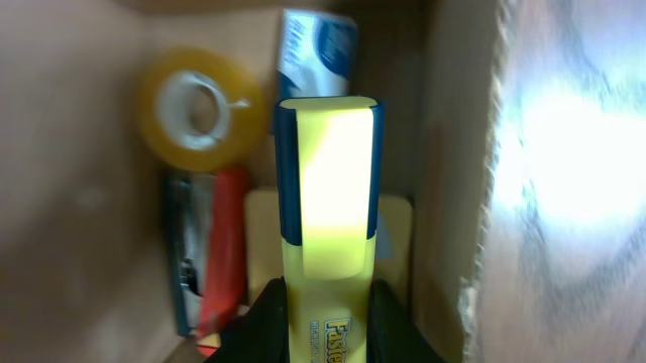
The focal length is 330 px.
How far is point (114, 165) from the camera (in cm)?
14.5
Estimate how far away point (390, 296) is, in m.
0.081
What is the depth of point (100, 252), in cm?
13.8
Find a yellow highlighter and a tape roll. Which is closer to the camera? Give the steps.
Yellow highlighter: pixel (328, 127), depth ≈ 6.8 cm
Tape roll: pixel (192, 72), depth ≈ 14.7 cm
Compare the depths: 6.8 < 14.7
Closer: yellow highlighter
